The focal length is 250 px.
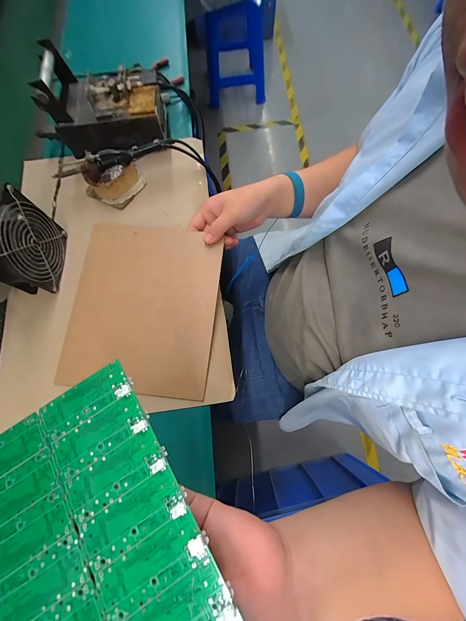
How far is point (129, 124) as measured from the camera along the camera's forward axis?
438 mm

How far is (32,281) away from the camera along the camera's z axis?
371 millimetres

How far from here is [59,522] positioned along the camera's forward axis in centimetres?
16.1

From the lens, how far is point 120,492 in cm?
16.3

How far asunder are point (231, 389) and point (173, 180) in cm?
40.3

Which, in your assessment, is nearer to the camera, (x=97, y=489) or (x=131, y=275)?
(x=97, y=489)

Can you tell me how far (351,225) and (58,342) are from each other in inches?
19.48

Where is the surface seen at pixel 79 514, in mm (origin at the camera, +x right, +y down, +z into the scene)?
(-99, 132, 161)

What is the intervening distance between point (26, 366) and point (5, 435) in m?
0.28

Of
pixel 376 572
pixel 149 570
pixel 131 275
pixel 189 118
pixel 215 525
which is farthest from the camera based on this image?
pixel 189 118

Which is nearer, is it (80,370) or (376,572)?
(376,572)

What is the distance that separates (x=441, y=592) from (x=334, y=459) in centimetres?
81.5

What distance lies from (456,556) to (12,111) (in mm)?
804

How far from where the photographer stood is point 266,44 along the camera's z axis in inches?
54.96

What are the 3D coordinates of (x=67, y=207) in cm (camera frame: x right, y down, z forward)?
(-31.1, -19.3, 47.0)

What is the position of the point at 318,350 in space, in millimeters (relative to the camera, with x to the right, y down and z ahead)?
(115, 54, 333)

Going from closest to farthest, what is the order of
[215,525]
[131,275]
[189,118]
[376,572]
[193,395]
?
[215,525], [376,572], [193,395], [131,275], [189,118]

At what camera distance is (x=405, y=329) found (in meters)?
0.21

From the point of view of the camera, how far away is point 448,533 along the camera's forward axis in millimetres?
215

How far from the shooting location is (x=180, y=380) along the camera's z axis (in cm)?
36.5

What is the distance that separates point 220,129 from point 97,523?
5.978ft

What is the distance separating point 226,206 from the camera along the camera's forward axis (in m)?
0.38

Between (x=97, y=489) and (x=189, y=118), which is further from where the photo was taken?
(x=189, y=118)
